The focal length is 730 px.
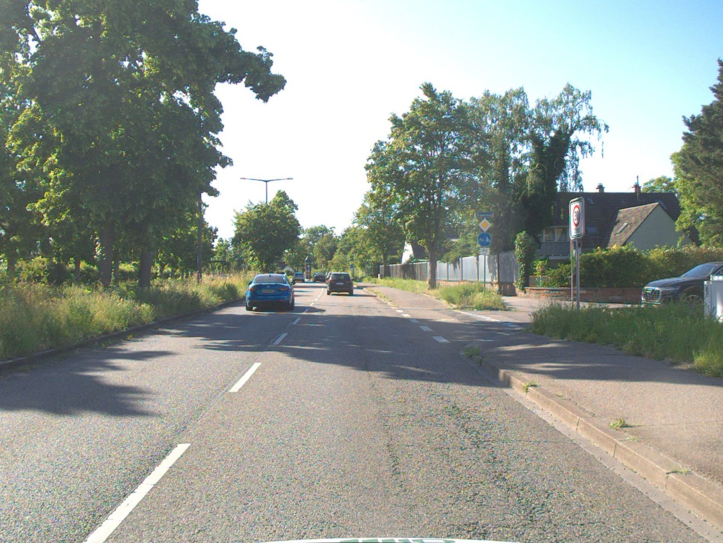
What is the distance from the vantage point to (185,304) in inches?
1011

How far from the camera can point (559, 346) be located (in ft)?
45.2

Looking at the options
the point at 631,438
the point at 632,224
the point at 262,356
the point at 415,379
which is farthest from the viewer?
the point at 632,224

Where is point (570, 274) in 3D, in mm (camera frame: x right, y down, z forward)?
(8946, 134, 31352)

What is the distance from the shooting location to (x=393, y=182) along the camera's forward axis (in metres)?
43.8

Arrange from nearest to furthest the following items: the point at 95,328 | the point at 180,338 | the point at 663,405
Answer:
the point at 663,405 → the point at 95,328 → the point at 180,338

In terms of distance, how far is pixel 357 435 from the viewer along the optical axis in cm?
700

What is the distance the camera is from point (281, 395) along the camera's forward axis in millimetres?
9531

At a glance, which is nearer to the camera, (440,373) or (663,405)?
(663,405)

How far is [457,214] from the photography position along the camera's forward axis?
4564 cm

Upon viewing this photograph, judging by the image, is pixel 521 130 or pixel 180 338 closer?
pixel 180 338

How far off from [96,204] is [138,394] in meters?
12.4

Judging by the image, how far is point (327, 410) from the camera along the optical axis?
8350 mm

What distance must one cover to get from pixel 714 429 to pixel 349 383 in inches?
204

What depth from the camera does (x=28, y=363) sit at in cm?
1198

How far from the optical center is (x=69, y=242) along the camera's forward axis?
49697 millimetres

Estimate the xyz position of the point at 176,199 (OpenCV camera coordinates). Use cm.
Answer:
(-560, -208, 2208)

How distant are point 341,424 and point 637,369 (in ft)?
15.9

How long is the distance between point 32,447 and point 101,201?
1510 cm

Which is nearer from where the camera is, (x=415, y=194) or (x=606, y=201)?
(x=415, y=194)

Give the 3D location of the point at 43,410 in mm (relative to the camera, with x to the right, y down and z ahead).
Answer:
(-3723, 1554, 8545)

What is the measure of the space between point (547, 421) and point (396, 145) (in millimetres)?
35577

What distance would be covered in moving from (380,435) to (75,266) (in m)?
67.5
